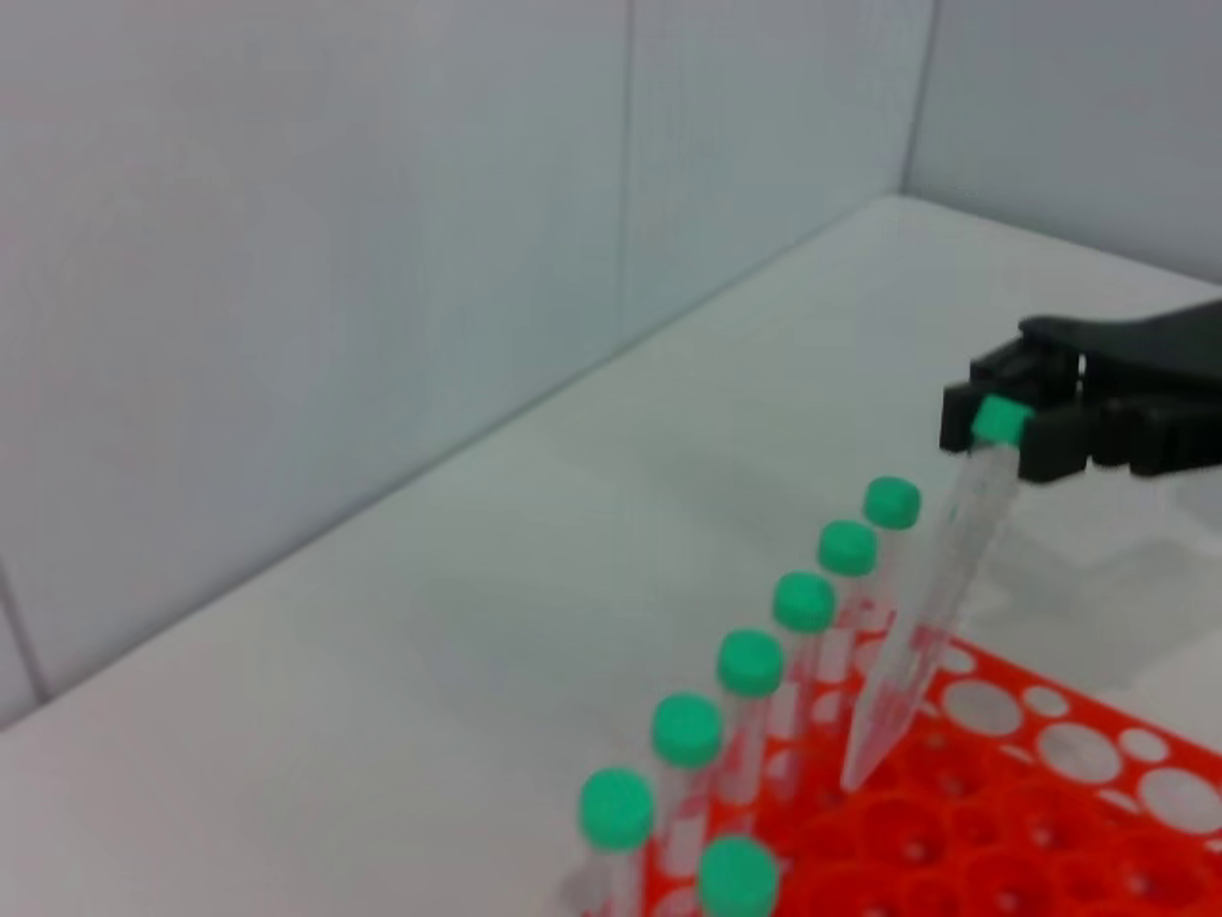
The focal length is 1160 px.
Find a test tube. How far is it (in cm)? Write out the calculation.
Pixel: (617, 801)
Edge pixels: (587, 842), (646, 842)
Size in the image = 646 - 587 = 59 px
True size ≈ 1.6 cm
Distance from the camera = focal length · true size / size in the image = 1160 · 1.6 / 59 = 31.5 cm
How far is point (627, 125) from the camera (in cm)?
63.8
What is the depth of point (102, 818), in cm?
44.2
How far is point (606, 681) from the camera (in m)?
0.51
